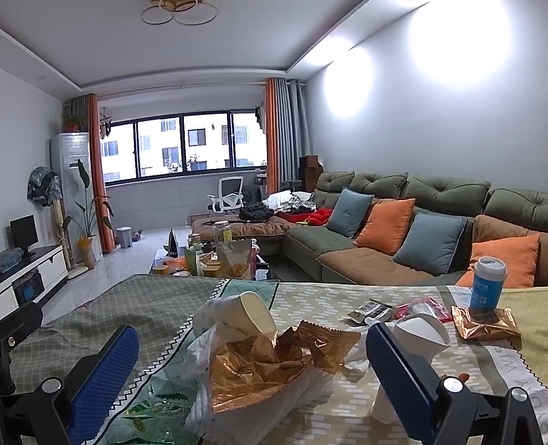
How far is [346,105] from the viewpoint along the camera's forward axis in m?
2.84

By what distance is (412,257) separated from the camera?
1.40 meters

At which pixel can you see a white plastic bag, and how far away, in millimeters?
(268, 407), 160 millimeters

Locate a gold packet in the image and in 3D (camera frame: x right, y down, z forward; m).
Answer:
(482, 324), at (0.265, 0.118, 0.260)

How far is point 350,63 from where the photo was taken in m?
2.64

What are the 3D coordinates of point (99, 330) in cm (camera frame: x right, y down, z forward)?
(-23.0, 14.0, 29.5)

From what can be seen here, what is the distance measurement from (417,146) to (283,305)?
6.610 ft

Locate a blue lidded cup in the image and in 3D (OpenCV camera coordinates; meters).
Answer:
[487,289], at (0.304, 0.084, 0.300)

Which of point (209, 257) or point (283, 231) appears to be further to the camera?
point (283, 231)

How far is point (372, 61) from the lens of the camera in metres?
2.27

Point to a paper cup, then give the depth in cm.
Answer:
(241, 320), 24.3 cm

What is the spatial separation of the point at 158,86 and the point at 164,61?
0.76m

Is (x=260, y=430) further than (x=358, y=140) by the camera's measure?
No

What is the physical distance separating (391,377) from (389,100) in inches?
101.26

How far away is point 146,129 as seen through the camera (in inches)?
172.02

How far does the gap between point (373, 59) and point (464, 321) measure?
2715 millimetres

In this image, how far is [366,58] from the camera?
2.35 meters

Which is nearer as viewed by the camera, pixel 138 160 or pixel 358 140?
pixel 358 140

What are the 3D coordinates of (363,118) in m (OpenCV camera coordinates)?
(0.910, -1.052, 2.570)

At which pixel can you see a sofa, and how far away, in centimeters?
(448, 194), 141.7 centimeters

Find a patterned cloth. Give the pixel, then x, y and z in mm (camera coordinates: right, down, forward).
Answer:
(391,442), at (97, 166, 152)

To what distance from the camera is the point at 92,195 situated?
2.91 m

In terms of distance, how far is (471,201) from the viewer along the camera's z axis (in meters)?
1.26
